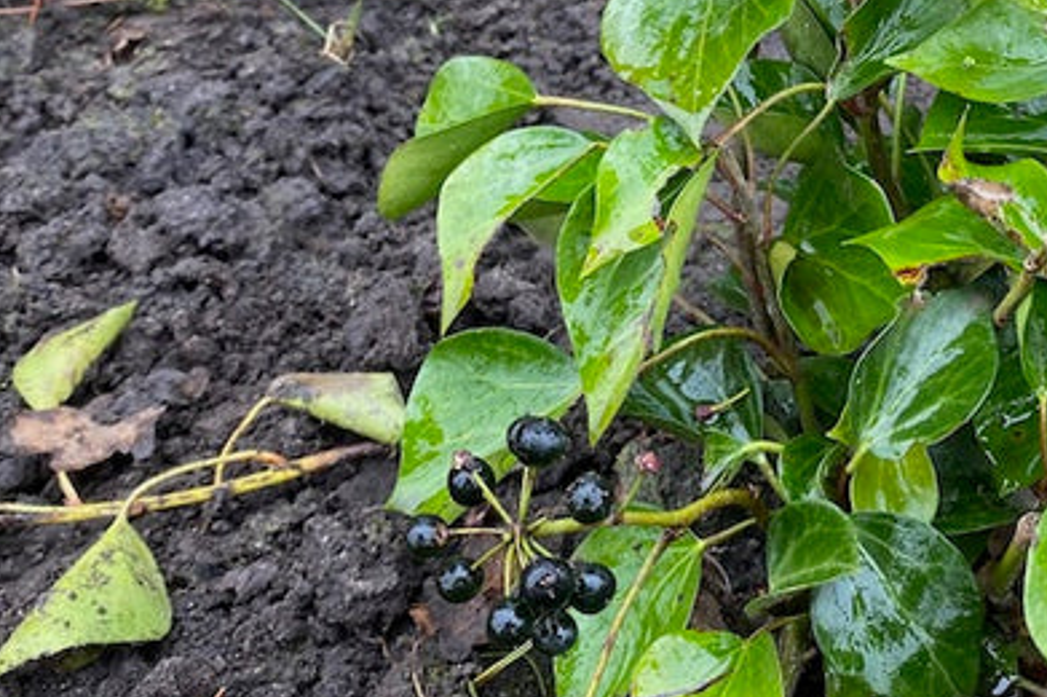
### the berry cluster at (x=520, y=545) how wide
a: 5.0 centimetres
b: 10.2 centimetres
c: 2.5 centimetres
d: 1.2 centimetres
a

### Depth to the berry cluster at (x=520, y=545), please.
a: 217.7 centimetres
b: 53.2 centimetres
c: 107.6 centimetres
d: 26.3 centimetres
b

